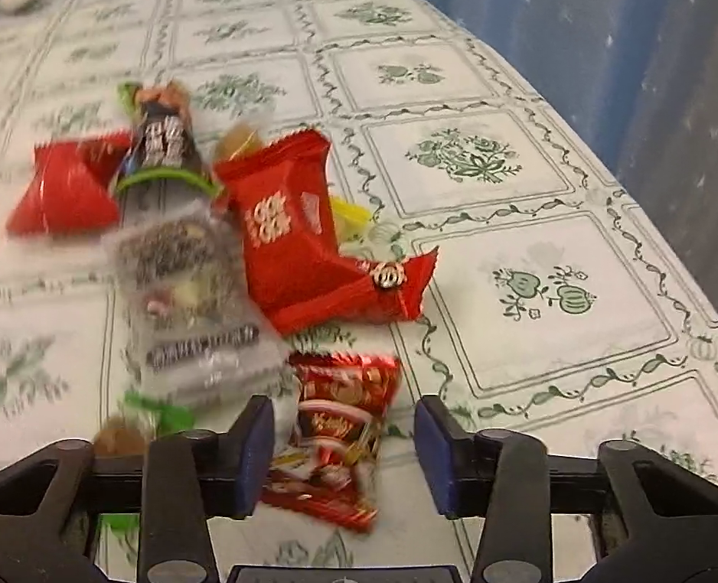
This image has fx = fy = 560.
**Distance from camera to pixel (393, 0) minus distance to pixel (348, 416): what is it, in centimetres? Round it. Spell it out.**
twenty-four centimetres

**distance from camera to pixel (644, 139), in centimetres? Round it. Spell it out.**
ninety-seven centimetres

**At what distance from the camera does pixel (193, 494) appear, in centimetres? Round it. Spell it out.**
seven centimetres

